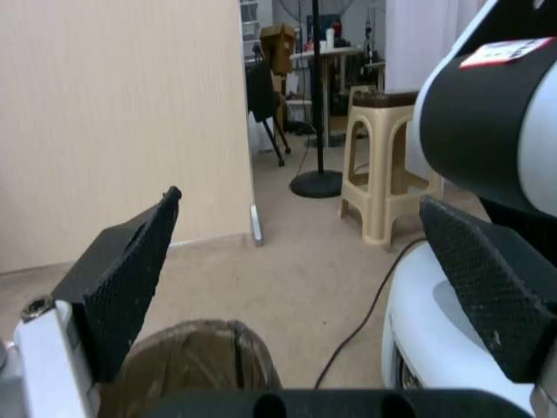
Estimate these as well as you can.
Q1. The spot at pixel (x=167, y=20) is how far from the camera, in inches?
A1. 44.0 inches.

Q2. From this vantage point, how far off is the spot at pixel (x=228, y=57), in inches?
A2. 46.5 inches.

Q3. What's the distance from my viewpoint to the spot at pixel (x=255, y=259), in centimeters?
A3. 114.6 centimeters.

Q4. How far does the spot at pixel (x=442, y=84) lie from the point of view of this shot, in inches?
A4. 15.3 inches.

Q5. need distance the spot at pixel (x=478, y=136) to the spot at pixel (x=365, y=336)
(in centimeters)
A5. 53.8 centimeters.

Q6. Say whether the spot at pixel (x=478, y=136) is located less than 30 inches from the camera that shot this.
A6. Yes.

